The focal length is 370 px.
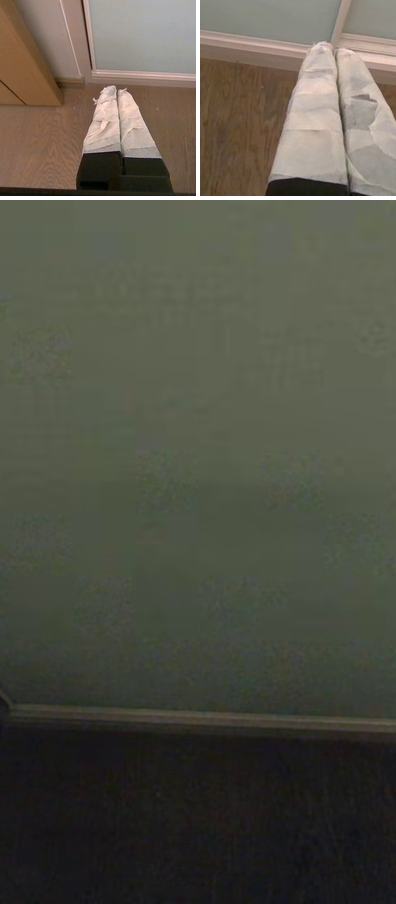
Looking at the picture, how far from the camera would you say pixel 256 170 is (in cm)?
73.2

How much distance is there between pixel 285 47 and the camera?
0.746 m

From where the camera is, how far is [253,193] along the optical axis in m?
0.714

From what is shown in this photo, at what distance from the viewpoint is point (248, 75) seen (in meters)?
0.807

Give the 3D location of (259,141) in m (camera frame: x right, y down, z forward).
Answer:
(-0.077, 0.088, 0.754)

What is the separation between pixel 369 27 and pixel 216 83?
1.148 feet

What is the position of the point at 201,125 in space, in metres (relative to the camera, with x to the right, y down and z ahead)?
(-0.198, 0.056, 0.757)

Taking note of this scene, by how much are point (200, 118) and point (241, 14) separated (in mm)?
238

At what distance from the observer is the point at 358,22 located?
638 mm

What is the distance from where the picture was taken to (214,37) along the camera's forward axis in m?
0.755

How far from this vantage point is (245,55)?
0.788m

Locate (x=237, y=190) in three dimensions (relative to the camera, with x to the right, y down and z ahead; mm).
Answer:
(-116, 176, 715)

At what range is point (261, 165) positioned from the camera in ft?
2.418

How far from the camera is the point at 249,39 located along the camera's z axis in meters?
0.752

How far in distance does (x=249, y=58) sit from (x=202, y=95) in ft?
0.423
